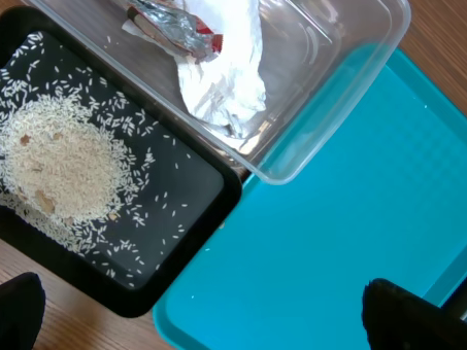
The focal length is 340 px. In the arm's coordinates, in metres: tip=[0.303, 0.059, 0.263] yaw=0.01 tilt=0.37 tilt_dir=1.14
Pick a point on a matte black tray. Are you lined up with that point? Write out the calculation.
Matte black tray: pixel (22, 22)
Where the gripper would land: (163, 173)
Offset right in the picture ≈ -0.134 m
Offset up in the picture ≈ 0.148 m
Picture right, in the arm's axes = (cos(yaw), sin(yaw)) = (cos(0.01), sin(0.01)) = (1.000, 0.010)
Picture up, in the arm's axes = (-sin(yaw), cos(yaw)) = (-0.010, 1.000)
Move = offset right * picture right + offset up * picture up = -0.134 * (1.000, 0.010) + 0.148 * (-0.010, 1.000) = (-0.135, 0.147) m
Goal = tip + move = (0.303, 0.059) + (-0.135, 0.147) = (0.168, 0.206) m
Distance to move = sqrt((-0.135)^2 + 0.147^2) = 0.200 m
Lined up (within 0.02 m)? 0.200 >= 0.02, so no
